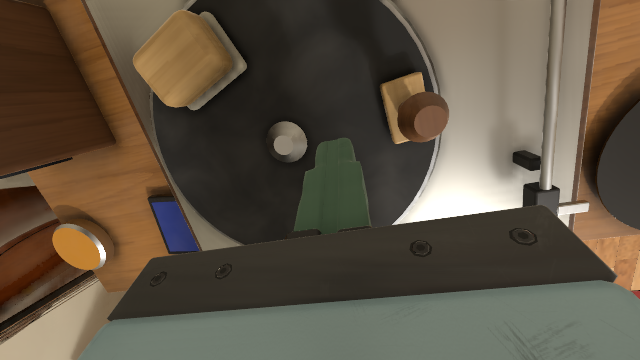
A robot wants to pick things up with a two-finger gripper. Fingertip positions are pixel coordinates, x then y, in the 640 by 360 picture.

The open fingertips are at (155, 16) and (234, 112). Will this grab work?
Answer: Yes

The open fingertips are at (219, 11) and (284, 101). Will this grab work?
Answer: No

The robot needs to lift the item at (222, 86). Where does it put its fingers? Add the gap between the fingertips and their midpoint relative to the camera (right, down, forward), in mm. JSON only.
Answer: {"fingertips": [[154, 15], [240, 109]], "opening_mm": 86, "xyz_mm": [-91, -87, 188]}

